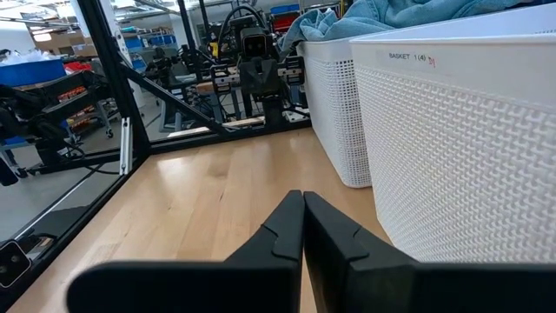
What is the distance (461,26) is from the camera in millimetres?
295

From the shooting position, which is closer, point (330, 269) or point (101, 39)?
point (330, 269)

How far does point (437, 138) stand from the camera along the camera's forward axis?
173 millimetres

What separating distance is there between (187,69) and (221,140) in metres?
2.180

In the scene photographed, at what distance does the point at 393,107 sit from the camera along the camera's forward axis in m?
0.222

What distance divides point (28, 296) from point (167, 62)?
2345 mm

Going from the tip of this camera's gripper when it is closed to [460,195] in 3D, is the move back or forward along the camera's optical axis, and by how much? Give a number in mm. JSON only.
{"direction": "forward", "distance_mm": 52}

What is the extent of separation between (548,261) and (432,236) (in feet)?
0.318

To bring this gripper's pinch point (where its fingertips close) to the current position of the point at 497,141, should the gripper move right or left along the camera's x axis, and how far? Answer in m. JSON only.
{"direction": "right", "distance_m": 0.087}

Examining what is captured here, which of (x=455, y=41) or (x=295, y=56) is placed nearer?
(x=455, y=41)

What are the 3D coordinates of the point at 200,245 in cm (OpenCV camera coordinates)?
(-10.2, 11.7, 37.1)

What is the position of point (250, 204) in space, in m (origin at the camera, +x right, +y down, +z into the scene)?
(-0.042, 0.075, 0.443)

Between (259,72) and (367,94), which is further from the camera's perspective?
(259,72)

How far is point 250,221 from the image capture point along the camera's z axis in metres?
0.403

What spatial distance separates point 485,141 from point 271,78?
435 mm

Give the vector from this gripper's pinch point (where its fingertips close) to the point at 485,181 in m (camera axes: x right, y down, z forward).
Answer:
(0.093, -0.007, 0.029)

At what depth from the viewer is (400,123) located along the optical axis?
0.219 meters

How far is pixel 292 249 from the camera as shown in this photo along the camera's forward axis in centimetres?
6.2

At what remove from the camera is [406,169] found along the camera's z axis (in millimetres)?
232

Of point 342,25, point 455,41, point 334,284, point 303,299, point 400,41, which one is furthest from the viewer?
point 342,25

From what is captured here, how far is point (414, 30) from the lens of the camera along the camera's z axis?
294mm

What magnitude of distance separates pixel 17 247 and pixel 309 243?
449 millimetres

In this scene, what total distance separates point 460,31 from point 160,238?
1.493ft

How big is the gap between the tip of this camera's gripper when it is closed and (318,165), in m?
0.422

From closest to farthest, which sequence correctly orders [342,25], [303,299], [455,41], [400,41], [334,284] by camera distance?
[334,284] → [455,41] → [400,41] → [303,299] → [342,25]

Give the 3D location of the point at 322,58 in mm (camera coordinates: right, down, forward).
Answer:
(62, -134, 381)

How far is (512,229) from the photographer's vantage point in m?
0.129
